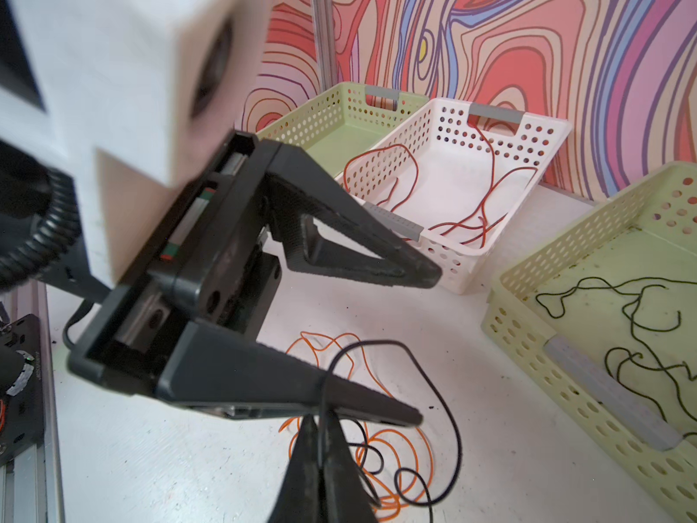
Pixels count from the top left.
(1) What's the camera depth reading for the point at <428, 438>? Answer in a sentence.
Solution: I'd say 28.1 centimetres.
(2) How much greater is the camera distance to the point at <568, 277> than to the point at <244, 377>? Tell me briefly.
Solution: 30.2 centimetres farther.
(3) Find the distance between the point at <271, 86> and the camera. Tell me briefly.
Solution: Maybe 68.5 centimetres.
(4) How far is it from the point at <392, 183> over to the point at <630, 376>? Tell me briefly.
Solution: Roughly 36.5 centimetres in a straight line.
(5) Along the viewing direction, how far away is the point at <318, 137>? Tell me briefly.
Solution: Maybe 63.5 centimetres.
